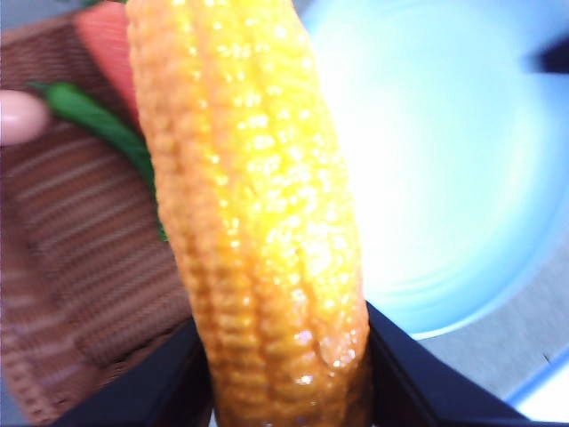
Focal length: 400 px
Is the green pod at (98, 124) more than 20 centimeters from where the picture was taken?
yes
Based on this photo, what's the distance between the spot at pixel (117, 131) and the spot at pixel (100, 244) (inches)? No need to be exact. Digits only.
4
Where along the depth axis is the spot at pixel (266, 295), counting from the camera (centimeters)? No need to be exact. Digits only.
7
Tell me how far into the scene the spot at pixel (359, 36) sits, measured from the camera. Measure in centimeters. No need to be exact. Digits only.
21
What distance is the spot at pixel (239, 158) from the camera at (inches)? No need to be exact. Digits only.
3
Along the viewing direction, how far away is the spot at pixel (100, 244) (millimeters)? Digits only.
333
